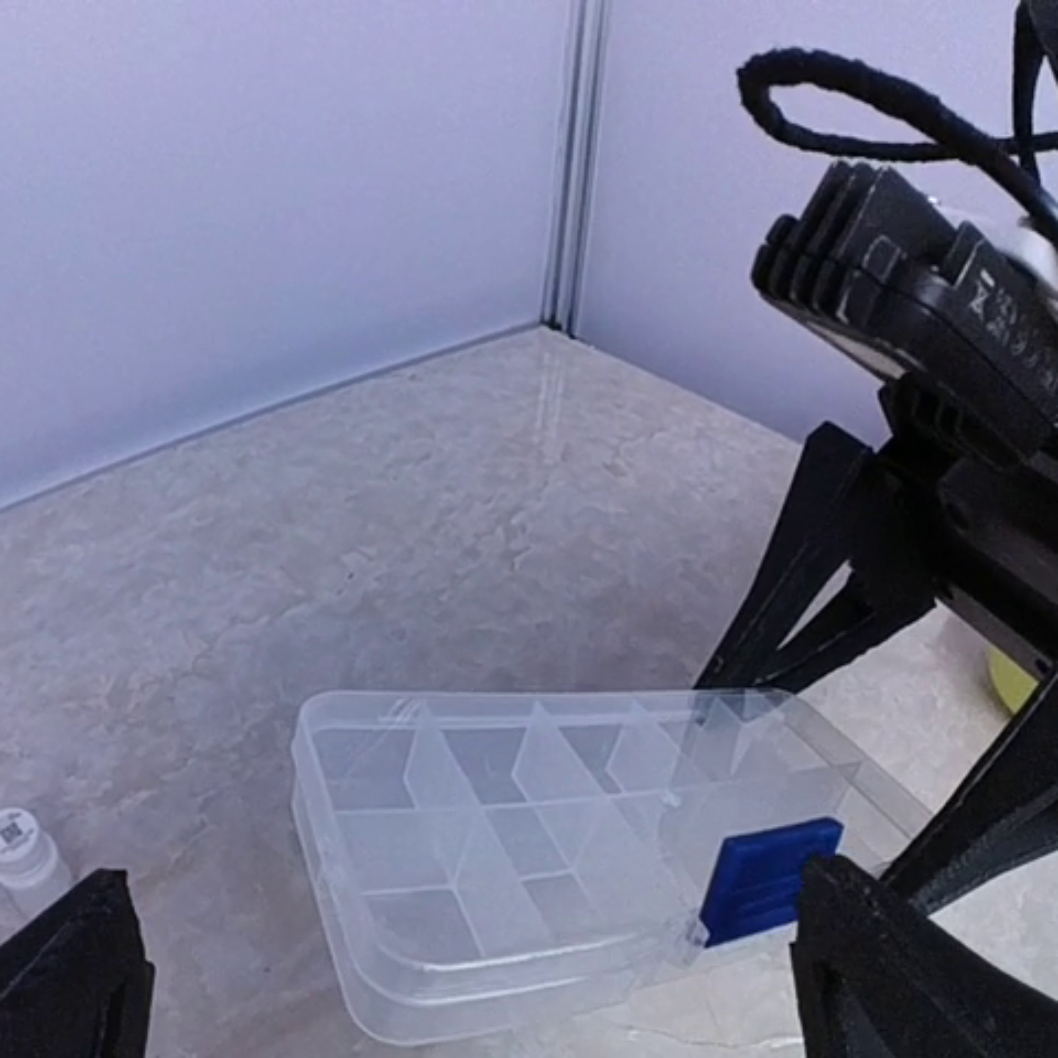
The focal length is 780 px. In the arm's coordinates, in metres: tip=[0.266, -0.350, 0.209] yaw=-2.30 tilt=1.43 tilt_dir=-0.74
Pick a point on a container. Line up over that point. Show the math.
Container: pixel (512, 849)
Going straight down, the gripper lands at: (465, 937)
Error right in the picture ≈ 0.009 m
Error up in the picture ≈ 0.019 m
Picture right, in the arm's axes = (cos(yaw), sin(yaw)) = (cos(-2.30), sin(-2.30)) = (-0.666, -0.746)
Picture up, in the arm's axes = (-sin(yaw), cos(yaw)) = (0.746, -0.666)
Move = error right · picture right + error up · picture up = 0.009 · (-0.666, -0.746) + 0.019 · (0.746, -0.666) = (0.008, -0.019) m
Target = tip + move = (0.266, -0.350) + (0.008, -0.019) = (0.274, -0.369) m
Distance to move = √(0.008² + (-0.019)²) = 0.021 m
Lined up to begin with (within 0.02 m)? 0.021 ≥ 0.02, so no
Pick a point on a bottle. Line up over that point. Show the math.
Bottle: pixel (27, 865)
Going straight down, the gripper lands at: (465, 937)
Error right in the picture ≈ -0.157 m
Error up in the picture ≈ 0.084 m
Picture right, in the arm's axes = (cos(yaw), sin(yaw)) = (cos(-2.30), sin(-2.30)) = (-0.666, -0.746)
Picture up, in the arm's axes = (-sin(yaw), cos(yaw)) = (0.746, -0.666)
Move = error right · picture right + error up · picture up = -0.157 · (-0.666, -0.746) + 0.084 · (0.746, -0.666) = (0.167, 0.061) m
Target = tip + move = (0.266, -0.350) + (0.167, 0.061) = (0.433, -0.289) m
Distance to move = √(0.167² + 0.061²) = 0.178 m
Lined up to begin with (within 0.02 m)? 0.178 ≥ 0.02, so no
